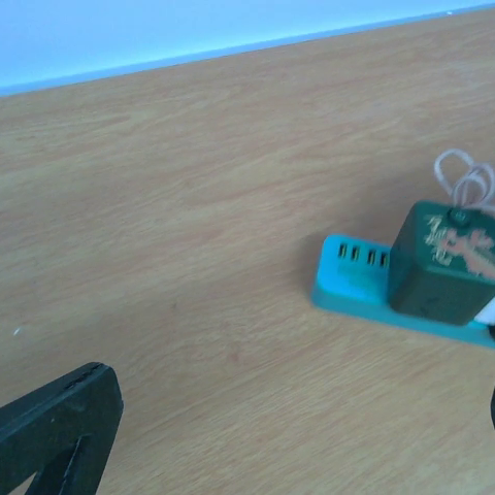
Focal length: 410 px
To line up with the gripper, should the dark green cube plug travel right or left across the picture?
left
Hey, the place where the turquoise socket strip at x=352, y=273 is: how would the dark green cube plug at x=448, y=268 have to move to get there, in the camera's left/right, up/down and forward/back? Use cm.
4.6 centimetres left, 0.7 centimetres down and 6.1 centimetres forward
